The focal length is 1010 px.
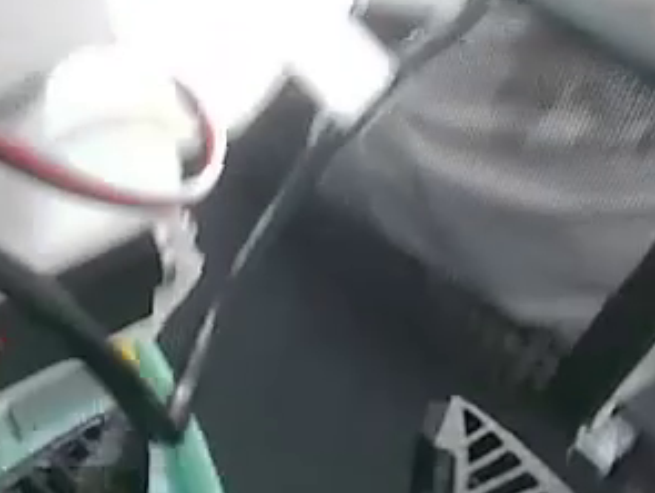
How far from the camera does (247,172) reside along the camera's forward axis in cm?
60.1

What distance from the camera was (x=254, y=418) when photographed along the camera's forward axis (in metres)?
0.45

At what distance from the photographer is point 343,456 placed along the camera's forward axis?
45.8cm

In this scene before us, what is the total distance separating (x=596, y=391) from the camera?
0.71m

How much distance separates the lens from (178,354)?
469mm

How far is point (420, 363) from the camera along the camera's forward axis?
52.4cm

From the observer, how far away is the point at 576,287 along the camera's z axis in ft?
2.30

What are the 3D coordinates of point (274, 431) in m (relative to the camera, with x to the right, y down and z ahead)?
(-0.024, 0.084, 0.452)

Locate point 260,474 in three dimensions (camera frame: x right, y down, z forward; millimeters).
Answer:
(-29, 99, 432)

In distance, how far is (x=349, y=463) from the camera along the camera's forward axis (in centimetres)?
45.6

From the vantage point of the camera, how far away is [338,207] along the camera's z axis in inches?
23.52
